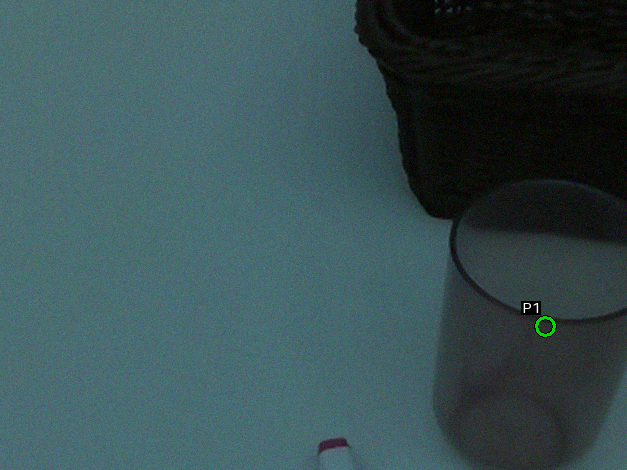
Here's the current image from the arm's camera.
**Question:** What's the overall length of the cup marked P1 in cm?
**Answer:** 10.0 centimetres end to end.

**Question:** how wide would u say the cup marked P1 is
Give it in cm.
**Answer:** It measures about 5.9 centimetres.

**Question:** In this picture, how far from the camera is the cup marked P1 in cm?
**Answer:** Depth: 34.2 centimetres.

